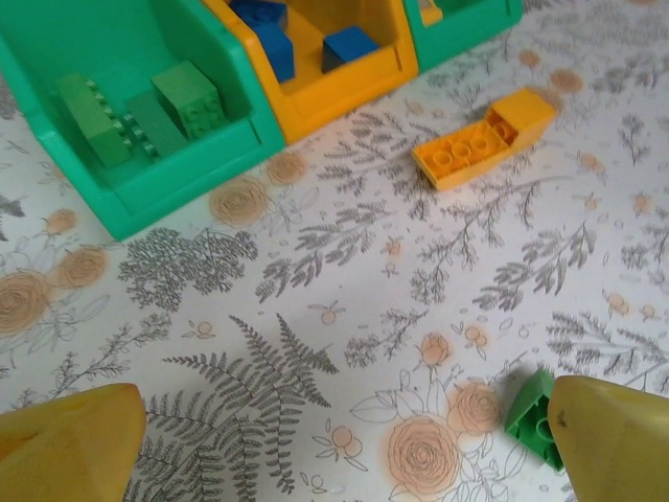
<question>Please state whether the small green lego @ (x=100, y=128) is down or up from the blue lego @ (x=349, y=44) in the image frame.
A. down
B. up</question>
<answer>A</answer>
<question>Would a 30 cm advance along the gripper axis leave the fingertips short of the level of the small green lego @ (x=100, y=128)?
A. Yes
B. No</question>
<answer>B</answer>
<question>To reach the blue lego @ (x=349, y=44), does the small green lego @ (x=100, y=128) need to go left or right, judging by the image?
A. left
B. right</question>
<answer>B</answer>
